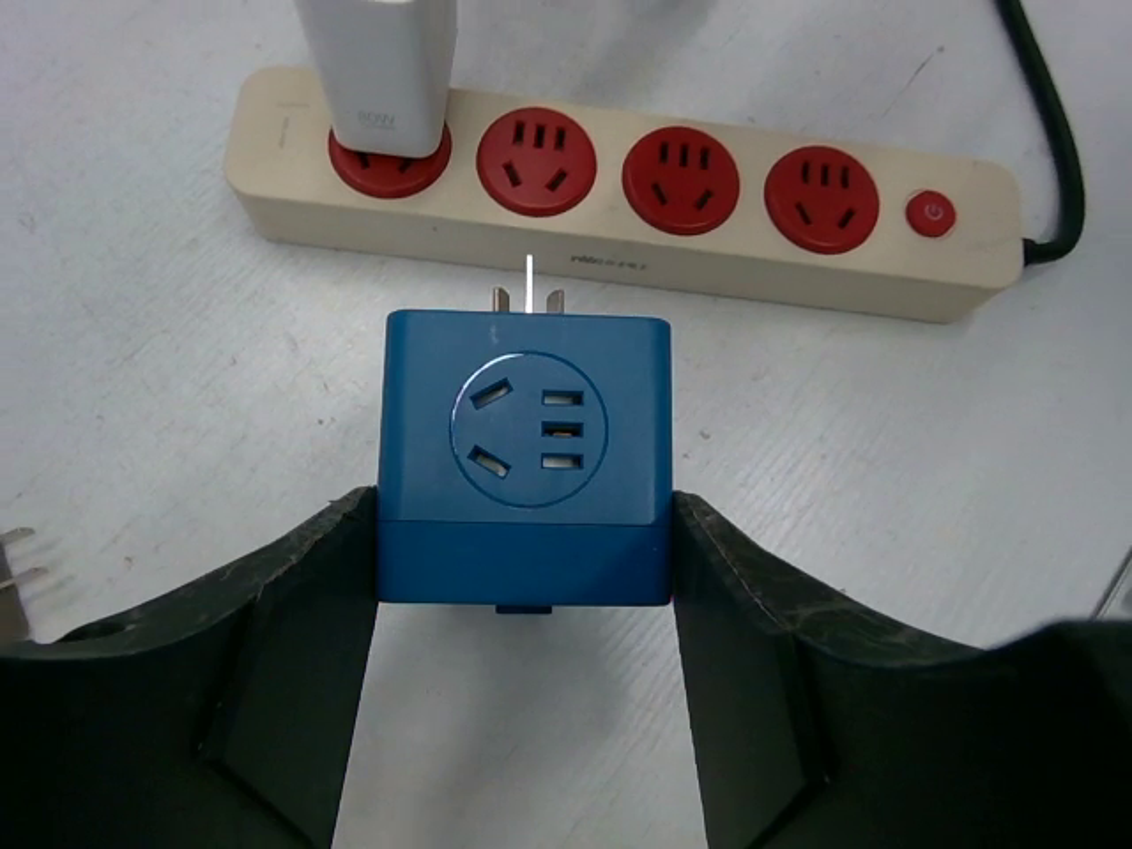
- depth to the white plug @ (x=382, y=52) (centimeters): 16.5
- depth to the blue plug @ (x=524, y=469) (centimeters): 13.5
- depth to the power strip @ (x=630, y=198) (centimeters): 21.1
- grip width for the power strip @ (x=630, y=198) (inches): 2.1
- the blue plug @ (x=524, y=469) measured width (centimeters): 5.7
